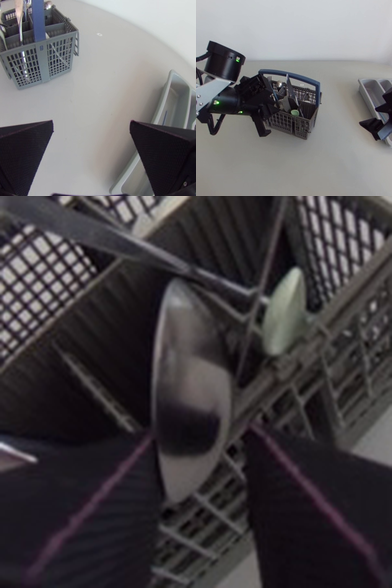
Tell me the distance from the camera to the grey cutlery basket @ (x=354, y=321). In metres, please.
about 0.184 metres
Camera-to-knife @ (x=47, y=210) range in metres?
about 0.141 metres
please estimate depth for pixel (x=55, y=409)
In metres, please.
about 0.222 metres
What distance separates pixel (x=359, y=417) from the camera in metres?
about 0.247 metres
